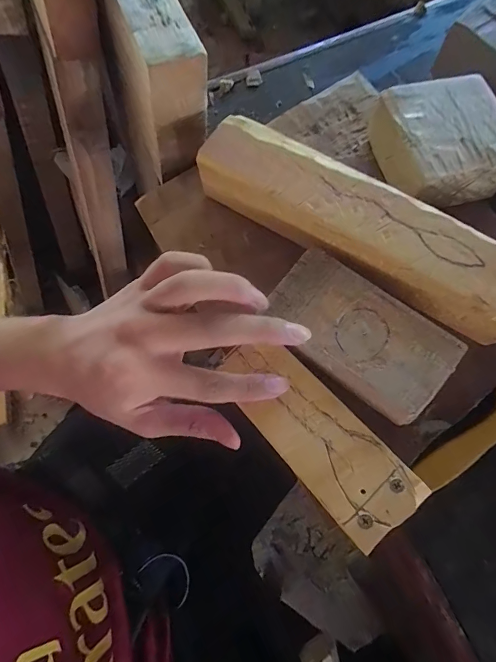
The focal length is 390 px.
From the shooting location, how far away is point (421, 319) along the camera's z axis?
0.763ft

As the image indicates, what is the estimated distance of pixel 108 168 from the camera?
40.3 cm

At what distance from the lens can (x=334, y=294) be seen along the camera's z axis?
0.795ft

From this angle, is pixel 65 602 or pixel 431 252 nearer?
pixel 431 252

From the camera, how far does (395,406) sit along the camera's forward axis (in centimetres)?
22.2

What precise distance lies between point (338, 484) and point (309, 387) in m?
0.06

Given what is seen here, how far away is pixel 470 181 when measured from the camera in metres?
0.26

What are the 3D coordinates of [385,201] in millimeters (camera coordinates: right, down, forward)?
(86, -81, 239)

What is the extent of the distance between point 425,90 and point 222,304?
21.1cm

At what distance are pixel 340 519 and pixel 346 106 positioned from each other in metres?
0.30

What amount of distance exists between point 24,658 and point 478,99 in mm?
440

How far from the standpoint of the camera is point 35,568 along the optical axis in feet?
0.83

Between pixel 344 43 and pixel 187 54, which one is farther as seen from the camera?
pixel 344 43

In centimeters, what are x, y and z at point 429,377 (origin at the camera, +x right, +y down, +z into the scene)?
(10.5, 2.7, 22.2)

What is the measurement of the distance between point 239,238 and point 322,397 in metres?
0.13

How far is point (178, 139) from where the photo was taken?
279mm

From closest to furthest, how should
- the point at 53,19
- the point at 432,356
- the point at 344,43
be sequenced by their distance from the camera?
the point at 432,356, the point at 53,19, the point at 344,43

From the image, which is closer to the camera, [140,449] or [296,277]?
[296,277]

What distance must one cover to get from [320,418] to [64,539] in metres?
0.20

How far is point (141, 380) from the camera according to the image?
8.26 inches

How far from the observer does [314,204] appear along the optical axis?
241 mm

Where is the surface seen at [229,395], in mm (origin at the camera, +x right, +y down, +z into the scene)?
(-10, 36, 223)

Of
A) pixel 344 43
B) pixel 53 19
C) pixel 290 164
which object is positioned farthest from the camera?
pixel 344 43
